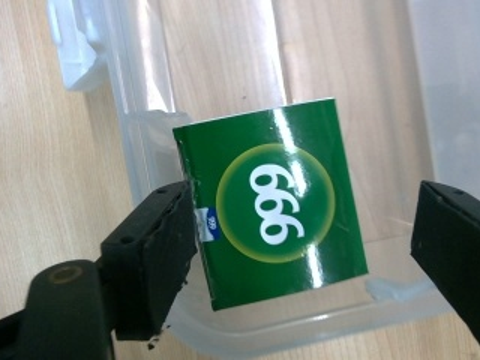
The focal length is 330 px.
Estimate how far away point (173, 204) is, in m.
0.086
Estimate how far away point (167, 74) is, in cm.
21.9
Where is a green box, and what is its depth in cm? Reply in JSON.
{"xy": [263, 158], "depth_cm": 14.9}
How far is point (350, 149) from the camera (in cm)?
23.4
